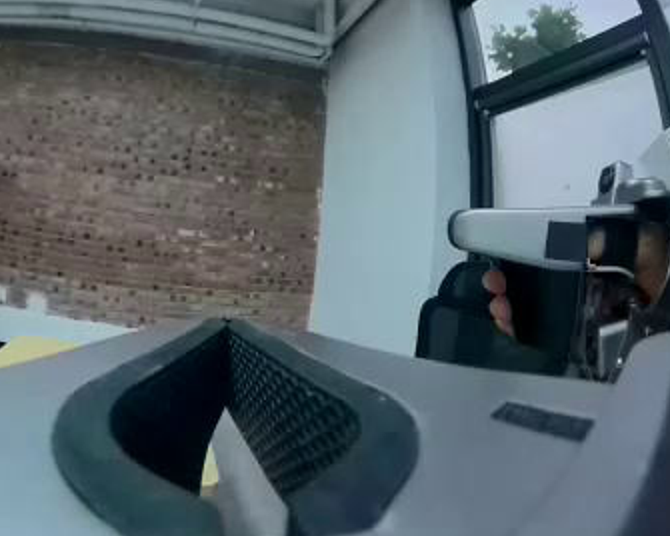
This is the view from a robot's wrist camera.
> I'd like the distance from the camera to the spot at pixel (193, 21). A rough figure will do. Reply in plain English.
4 ft, roughly.
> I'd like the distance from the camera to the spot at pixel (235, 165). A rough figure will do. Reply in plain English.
6 ft, roughly.
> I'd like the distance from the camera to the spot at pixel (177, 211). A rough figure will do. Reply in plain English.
6 ft, roughly.
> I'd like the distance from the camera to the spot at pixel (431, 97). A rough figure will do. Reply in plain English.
4 ft, roughly.
